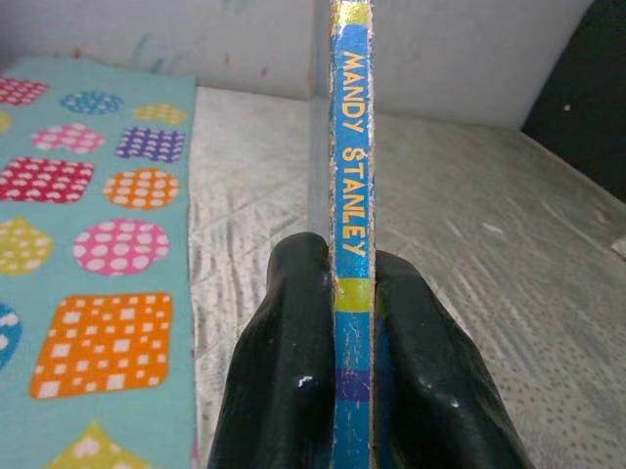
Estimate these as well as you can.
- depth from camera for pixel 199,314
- Close to 0.520 m.
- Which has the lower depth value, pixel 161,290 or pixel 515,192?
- That's pixel 161,290.
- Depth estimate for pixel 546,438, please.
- Looks like 0.485 m.
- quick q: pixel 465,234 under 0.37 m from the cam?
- no
